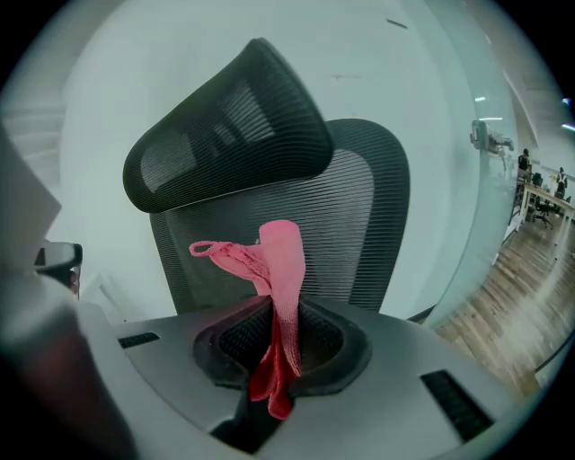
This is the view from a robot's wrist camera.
- How far is the pink cloth near (280, 266) from where the picture was taken? Tell me briefly.
- Around 9.6 cm.
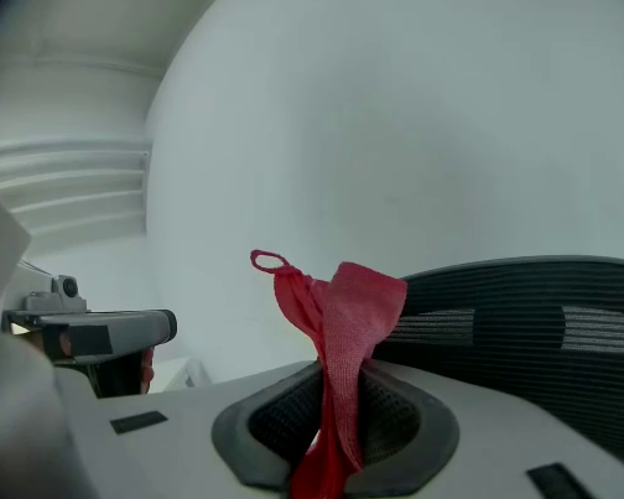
- How far is the spot at (362, 295) from where the picture was taken? Tell me briefly.
- Around 9.8 cm.
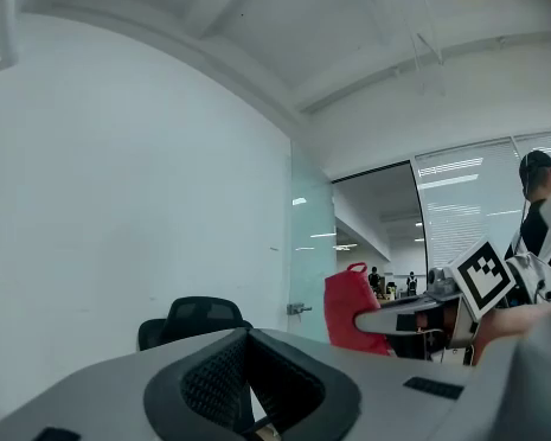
- How far is the spot at (242, 100) from where the picture was taken? Tell me briefly.
- Around 134.9 cm.
